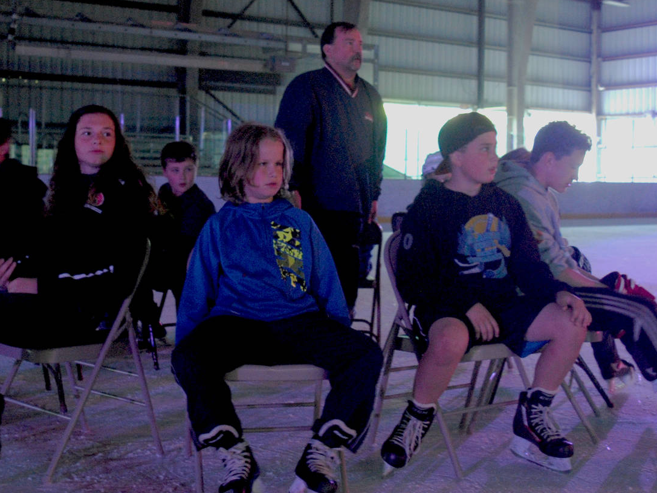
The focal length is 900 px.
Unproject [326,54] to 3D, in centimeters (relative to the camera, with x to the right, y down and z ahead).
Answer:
(-1, -78, 366)

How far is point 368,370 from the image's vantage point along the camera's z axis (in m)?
2.48

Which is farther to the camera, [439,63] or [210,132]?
[439,63]

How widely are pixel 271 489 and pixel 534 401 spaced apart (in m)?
0.88

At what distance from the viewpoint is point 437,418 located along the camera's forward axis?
279cm

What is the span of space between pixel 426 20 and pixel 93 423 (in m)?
20.9

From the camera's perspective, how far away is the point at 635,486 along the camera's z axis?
2.66 m

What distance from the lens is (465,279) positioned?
9.60 feet

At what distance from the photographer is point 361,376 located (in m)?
2.47

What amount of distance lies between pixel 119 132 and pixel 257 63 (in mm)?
16120

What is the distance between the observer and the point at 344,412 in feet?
8.06

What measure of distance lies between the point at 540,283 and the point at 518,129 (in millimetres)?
19484

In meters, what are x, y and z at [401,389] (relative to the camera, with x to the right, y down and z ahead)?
(0.31, 0.61, 3.87)

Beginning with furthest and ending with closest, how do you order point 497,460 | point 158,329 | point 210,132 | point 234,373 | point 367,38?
1. point 367,38
2. point 210,132
3. point 158,329
4. point 497,460
5. point 234,373

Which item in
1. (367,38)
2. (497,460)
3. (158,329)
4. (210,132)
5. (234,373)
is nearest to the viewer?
(234,373)

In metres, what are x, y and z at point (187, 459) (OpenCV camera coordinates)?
(-0.44, 0.66, 2.81)

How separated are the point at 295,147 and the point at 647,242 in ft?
30.1

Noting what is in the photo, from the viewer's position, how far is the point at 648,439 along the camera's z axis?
124 inches

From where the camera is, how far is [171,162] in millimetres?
4455

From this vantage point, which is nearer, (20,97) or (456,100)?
(20,97)

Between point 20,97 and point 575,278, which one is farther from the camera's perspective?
point 20,97

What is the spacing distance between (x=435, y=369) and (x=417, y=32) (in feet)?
68.5

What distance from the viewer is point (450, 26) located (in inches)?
921
